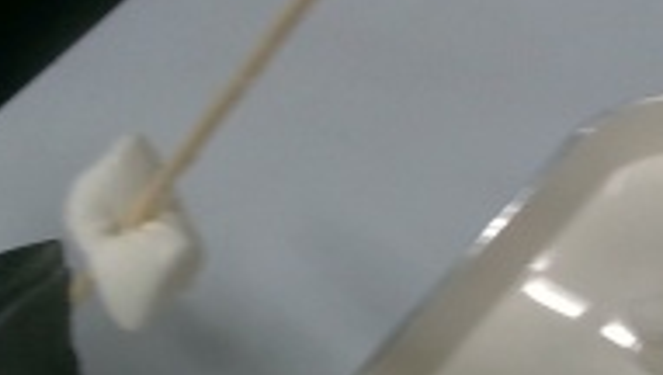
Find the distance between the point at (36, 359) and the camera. Around 7.7 centimeters
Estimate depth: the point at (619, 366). Around 19.4 centimeters
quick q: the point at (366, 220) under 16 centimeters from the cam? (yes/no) No
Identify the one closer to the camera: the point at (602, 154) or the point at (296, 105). The point at (602, 154)
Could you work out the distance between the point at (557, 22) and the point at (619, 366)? Around 14.5 centimeters
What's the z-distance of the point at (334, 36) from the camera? Around 34.3 centimeters
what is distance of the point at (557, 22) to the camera Around 29.1 centimeters
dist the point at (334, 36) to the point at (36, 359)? Around 28.1 centimeters
